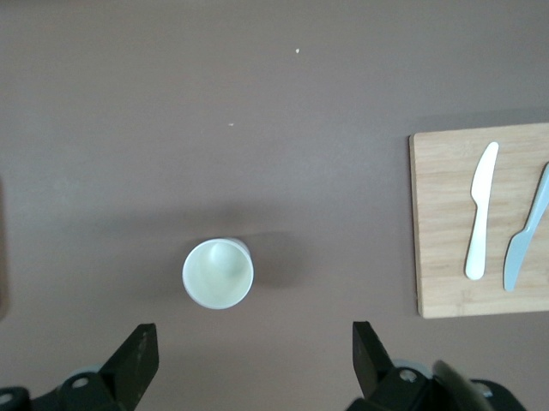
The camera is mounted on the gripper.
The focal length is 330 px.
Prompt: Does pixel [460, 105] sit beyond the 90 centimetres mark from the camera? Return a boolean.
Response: false

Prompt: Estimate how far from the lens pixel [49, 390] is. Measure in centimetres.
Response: 45.3

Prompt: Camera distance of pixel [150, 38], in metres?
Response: 0.425

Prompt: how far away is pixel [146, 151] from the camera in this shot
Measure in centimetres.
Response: 43.3

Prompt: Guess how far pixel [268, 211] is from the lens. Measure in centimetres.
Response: 43.5

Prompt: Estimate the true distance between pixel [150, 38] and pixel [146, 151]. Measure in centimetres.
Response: 14.7

